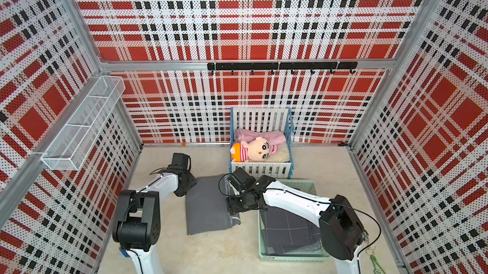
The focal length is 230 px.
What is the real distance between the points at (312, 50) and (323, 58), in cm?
6.0
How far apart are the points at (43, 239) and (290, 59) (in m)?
1.053
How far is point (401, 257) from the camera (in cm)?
90.0
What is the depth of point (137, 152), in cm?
126.7
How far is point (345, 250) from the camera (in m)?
0.505
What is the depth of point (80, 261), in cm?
81.4
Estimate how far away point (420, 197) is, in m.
0.826
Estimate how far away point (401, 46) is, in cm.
87.2
